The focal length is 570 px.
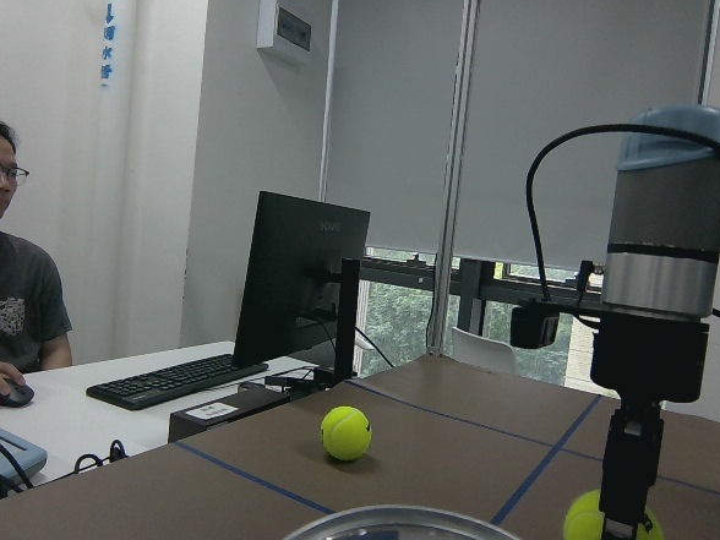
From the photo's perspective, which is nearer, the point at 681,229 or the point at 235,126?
the point at 681,229

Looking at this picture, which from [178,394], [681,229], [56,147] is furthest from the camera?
[56,147]

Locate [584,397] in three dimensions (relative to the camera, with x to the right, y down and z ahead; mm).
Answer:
(458, 260, 1159)

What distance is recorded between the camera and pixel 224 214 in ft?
8.11

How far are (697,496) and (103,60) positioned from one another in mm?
2480

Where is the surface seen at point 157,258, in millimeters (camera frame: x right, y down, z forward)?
(-852, -46, 2394)

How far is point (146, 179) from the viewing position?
2.40 metres

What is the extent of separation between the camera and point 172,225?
2352 millimetres

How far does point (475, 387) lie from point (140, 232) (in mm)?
1786

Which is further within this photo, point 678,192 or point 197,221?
point 197,221

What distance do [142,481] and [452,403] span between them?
1.871 ft

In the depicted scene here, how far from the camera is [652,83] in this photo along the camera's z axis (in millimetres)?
2269

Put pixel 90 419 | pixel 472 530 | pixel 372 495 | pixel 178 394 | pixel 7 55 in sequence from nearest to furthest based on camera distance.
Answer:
pixel 472 530, pixel 372 495, pixel 90 419, pixel 178 394, pixel 7 55

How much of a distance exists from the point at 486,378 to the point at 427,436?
0.40 meters

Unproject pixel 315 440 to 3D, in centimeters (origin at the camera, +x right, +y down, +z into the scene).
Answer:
(-6.2, 23.8, 79.6)

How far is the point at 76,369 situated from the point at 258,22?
178.2 cm

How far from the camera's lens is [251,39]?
8.138 feet

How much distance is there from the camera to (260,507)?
1.969 feet

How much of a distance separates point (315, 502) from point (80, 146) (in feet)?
7.35

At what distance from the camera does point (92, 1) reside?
2.34m

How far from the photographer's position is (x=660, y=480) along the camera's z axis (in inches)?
30.80

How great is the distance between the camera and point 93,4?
2335mm

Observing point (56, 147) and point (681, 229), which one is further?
point (56, 147)
